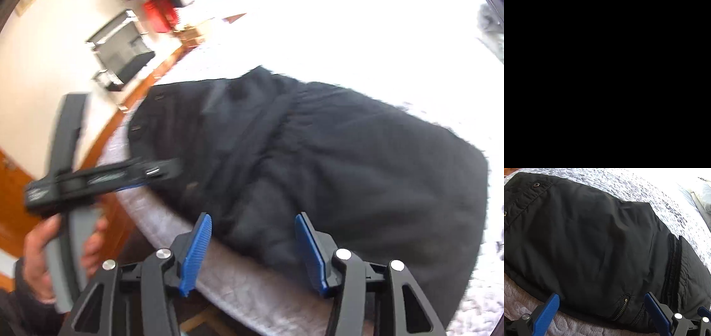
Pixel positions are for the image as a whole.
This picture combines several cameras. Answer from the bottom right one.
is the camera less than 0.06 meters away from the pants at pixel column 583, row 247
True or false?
false

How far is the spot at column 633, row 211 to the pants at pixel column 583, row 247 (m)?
~0.120 meters

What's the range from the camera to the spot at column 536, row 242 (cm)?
It's 13.5 centimeters away.

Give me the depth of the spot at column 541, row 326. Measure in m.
Roughly 0.055 meters from the viewpoint.

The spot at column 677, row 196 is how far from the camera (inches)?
The camera is 25.4 inches from the spot at column 677, row 196.

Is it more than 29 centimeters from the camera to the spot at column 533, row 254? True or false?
false

